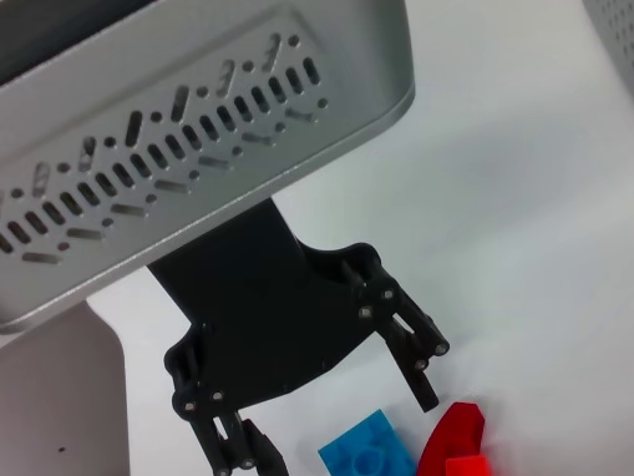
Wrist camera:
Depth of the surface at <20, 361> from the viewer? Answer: 75.6cm
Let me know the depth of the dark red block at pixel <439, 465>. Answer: 28.7cm
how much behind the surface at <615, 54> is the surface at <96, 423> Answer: 51.6cm
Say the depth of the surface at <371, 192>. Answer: 39.7cm
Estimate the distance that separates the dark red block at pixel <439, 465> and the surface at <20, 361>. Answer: 57.9cm
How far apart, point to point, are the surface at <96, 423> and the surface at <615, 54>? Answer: 71.3cm
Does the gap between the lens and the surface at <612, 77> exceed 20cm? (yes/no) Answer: yes
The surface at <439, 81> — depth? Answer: 42.4cm
